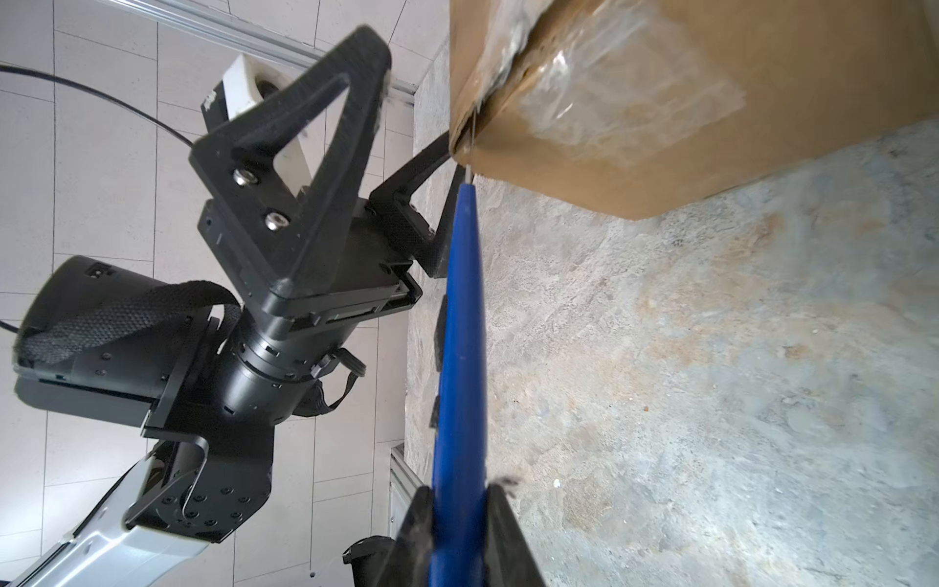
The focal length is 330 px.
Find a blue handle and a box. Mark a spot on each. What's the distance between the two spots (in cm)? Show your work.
Blue handle: at (461, 424), depth ≈ 8.7 cm
Box: at (631, 106), depth ≈ 11.2 cm
Offset across the image ≈ 11.0 cm
Depth offset = 11.2 − 8.7 = 2.5 cm
Total distance = √(offset across the image² + depth offset²) = √(11.0² + 2.5²) = 11.3 cm
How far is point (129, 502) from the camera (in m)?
0.20
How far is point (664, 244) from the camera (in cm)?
22.8
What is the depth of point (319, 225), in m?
0.11
